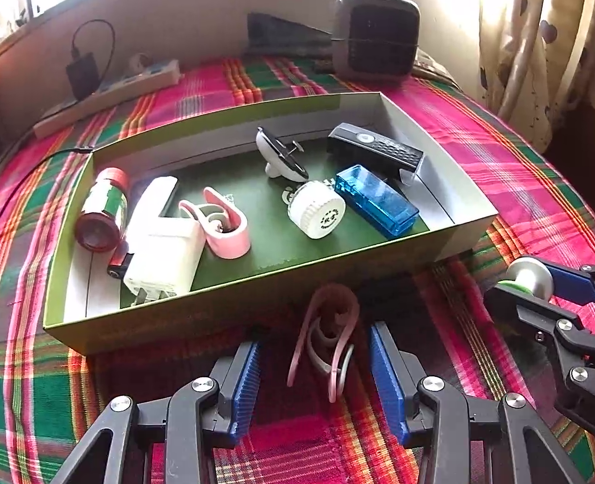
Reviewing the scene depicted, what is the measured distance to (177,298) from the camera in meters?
0.099

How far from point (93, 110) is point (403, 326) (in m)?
0.465

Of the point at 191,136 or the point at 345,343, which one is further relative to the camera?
the point at 191,136

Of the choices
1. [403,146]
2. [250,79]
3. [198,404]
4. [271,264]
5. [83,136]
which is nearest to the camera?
[198,404]

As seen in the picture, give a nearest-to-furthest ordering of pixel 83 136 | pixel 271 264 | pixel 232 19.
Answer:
pixel 271 264, pixel 83 136, pixel 232 19

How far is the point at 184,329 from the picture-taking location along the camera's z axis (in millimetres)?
117

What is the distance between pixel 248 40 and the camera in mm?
410

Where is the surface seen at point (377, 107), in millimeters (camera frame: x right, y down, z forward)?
(67, -117, 221)

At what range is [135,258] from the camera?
12.7 cm

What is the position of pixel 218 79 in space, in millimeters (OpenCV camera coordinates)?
(-113, -228, 344)

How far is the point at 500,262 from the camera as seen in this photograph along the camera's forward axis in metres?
0.154

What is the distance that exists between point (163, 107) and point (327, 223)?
251 millimetres

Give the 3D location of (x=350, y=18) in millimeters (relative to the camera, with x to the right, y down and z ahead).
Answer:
(58, -274, 265)

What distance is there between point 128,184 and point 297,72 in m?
0.296

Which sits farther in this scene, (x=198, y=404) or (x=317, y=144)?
(x=317, y=144)

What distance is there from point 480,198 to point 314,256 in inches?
4.16

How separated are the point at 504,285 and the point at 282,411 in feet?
0.395

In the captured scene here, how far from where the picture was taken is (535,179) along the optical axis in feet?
0.729

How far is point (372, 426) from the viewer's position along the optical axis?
101 millimetres

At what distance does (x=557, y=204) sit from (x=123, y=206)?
1.228ft

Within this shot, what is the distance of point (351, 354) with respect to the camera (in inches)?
4.60

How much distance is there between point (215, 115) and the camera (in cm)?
19.2

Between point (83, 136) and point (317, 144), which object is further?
point (83, 136)
